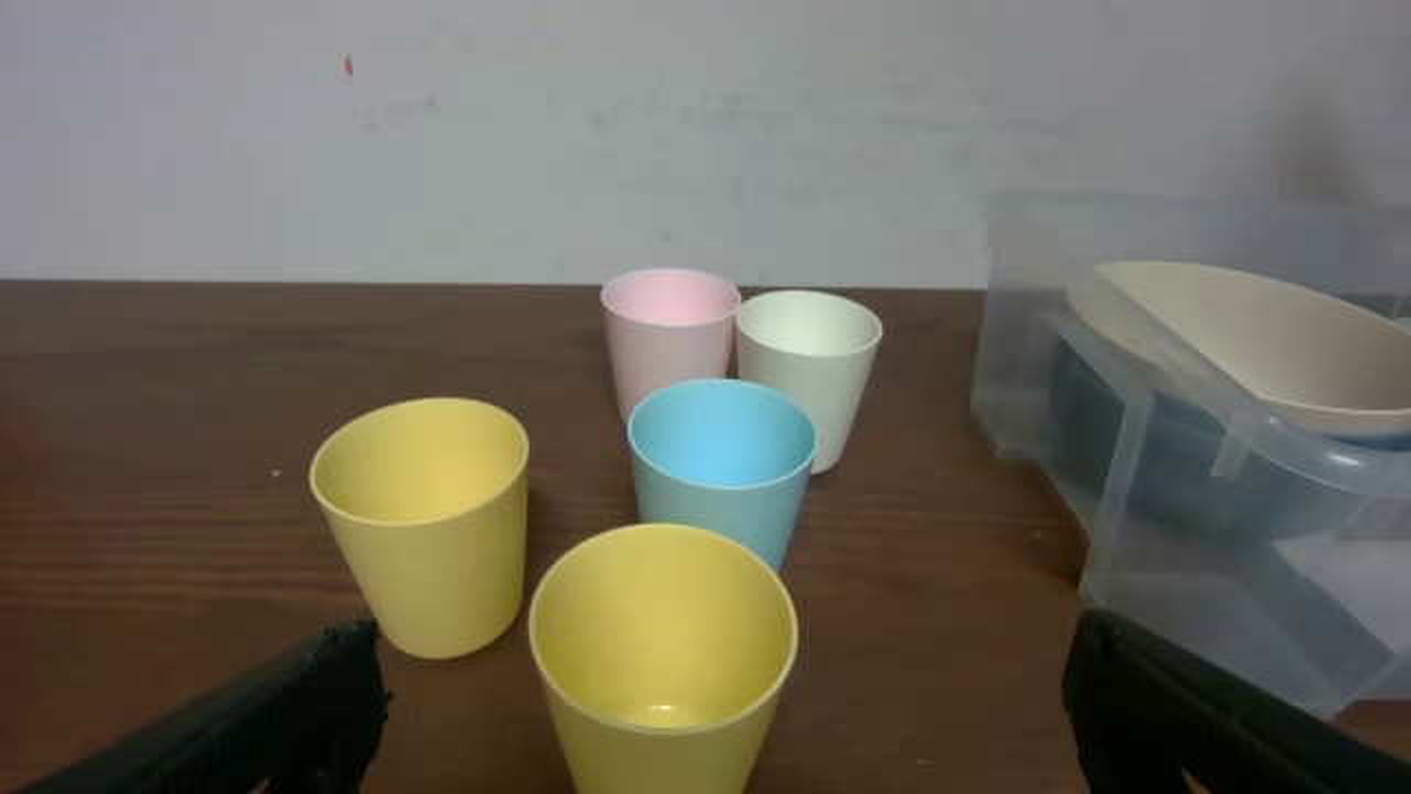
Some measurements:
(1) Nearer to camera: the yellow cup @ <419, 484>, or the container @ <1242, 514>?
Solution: The container
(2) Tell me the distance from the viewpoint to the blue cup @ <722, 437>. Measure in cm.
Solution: 32.2cm
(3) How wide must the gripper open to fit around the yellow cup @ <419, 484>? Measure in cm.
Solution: 6.4cm
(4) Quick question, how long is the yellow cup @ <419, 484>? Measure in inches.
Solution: 3.9in
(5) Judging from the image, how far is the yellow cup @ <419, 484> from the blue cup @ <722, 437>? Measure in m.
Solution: 0.129m
